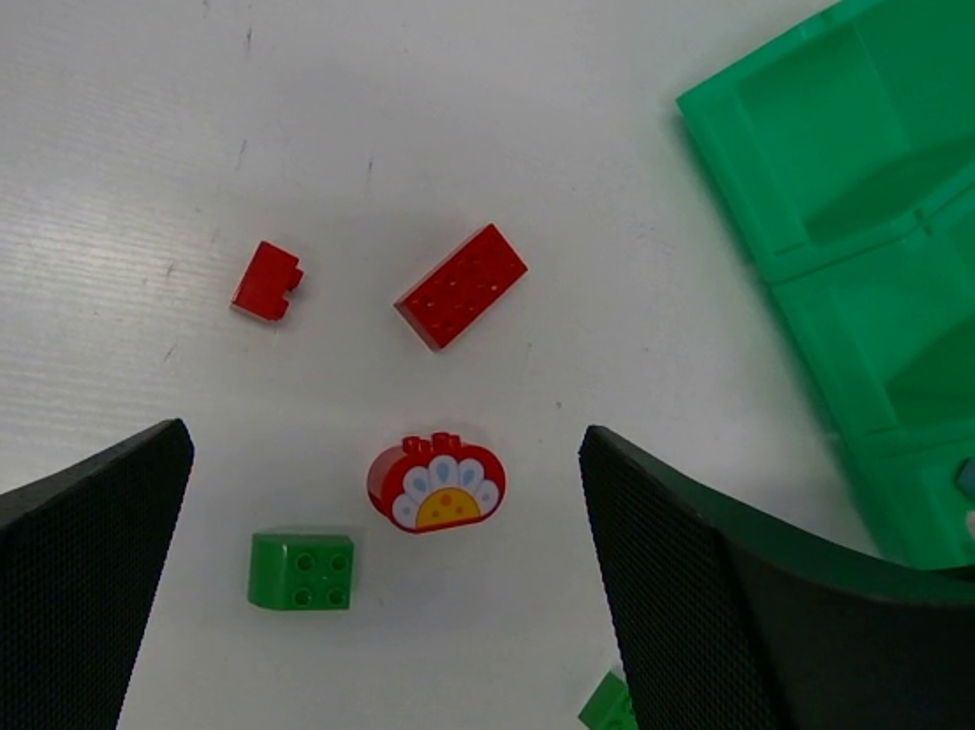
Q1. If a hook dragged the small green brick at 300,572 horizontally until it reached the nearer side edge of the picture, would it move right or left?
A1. Left

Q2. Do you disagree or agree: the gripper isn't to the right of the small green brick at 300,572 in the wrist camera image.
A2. Disagree

